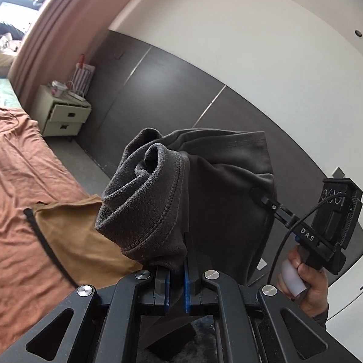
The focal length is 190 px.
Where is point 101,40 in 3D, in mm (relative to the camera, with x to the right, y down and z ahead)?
(-759, -1393, 1322)

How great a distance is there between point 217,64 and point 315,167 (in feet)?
3.290

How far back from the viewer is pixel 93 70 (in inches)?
54.57

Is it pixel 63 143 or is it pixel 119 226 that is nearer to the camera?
pixel 119 226

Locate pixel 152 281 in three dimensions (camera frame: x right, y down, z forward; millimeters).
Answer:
(-14, 48, 80)

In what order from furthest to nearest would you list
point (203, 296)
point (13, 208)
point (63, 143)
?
1. point (63, 143)
2. point (13, 208)
3. point (203, 296)

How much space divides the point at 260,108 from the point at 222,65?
409 millimetres

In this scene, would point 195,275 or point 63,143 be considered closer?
point 195,275

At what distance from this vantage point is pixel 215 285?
73mm

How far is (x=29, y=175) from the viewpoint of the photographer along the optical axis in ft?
1.602

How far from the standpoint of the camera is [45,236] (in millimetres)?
366

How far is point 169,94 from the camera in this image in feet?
4.213

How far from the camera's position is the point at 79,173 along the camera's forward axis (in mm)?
1346

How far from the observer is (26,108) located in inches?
44.25

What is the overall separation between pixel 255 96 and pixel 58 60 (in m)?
1.613

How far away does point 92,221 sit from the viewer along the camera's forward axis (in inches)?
20.19

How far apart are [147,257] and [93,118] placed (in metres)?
1.730
